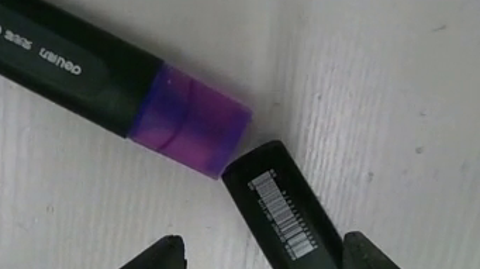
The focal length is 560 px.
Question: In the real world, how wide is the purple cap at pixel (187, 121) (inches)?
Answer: Roughly 1.2 in

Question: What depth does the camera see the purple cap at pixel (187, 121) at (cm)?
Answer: Roughly 17.3 cm

